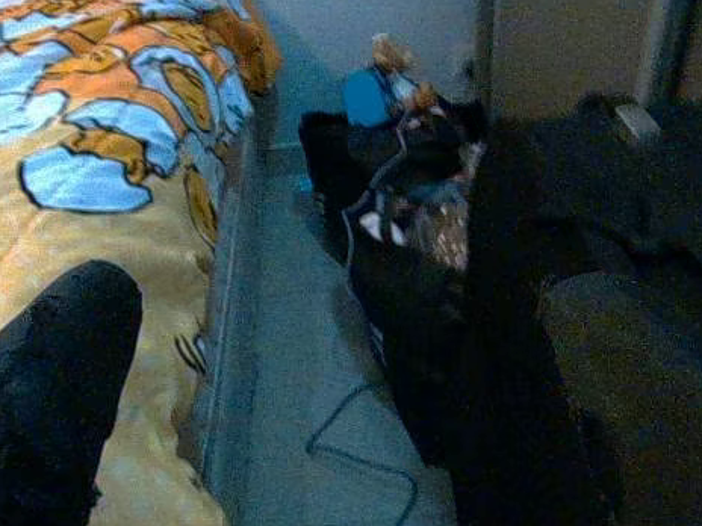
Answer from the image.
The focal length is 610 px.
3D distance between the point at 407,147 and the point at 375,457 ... 22 inches.
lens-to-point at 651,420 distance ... 3 inches.
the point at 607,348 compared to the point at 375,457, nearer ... The point at 607,348.
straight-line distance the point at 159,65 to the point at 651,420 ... 32 inches.
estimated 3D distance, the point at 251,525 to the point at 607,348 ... 35 inches.
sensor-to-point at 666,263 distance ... 15 inches.
